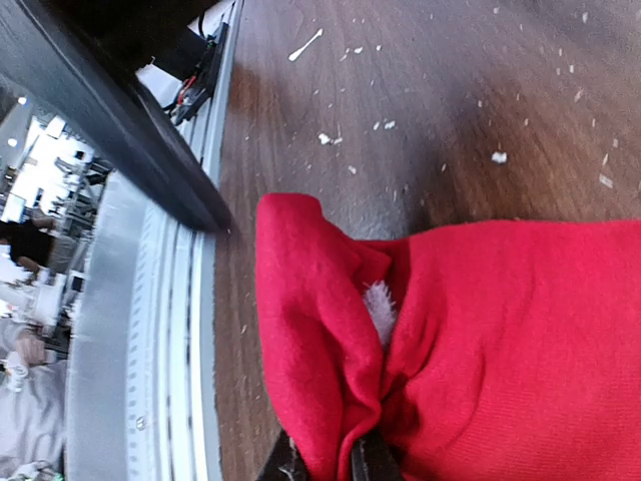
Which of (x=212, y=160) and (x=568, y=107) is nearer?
(x=568, y=107)

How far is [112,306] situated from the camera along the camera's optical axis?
322 mm

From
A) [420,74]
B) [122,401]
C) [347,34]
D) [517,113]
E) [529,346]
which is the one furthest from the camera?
[122,401]

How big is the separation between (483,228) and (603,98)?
2.17 inches

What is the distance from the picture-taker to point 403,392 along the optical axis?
7.4cm

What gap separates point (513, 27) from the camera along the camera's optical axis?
0.095 meters

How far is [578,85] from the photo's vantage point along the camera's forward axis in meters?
0.075

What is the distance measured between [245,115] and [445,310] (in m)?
0.193

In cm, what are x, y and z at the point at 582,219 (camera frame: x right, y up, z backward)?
(6.4, 0.4, -6.8)

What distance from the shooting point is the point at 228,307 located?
15.9 cm

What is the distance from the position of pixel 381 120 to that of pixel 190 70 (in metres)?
0.330

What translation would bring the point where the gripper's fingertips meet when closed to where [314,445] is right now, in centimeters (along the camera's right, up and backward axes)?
(-0.4, 1.2, 3.0)

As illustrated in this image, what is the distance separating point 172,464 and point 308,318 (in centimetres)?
16.2

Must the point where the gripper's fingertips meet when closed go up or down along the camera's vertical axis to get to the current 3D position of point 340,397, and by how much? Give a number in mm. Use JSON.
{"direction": "up", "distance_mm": 20}

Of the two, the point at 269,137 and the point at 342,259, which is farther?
the point at 269,137

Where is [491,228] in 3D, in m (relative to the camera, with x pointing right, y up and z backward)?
(0.041, 0.002, -0.077)

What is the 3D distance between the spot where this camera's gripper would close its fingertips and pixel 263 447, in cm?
4.3

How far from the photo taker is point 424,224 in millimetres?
100

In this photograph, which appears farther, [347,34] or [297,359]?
[347,34]

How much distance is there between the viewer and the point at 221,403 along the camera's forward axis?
141 millimetres

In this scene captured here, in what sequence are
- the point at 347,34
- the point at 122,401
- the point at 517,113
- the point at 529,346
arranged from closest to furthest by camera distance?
the point at 529,346
the point at 517,113
the point at 347,34
the point at 122,401

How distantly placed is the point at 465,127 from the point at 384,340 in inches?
2.78

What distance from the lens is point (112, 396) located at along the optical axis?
0.254 meters

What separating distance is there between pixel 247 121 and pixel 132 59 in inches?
5.07

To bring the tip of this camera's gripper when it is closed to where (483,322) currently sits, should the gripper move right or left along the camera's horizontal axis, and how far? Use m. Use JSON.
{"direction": "right", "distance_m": 0.034}

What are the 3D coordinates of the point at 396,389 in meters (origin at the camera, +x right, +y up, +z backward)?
(0.017, -0.036, -0.076)

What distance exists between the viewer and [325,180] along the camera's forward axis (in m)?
0.139
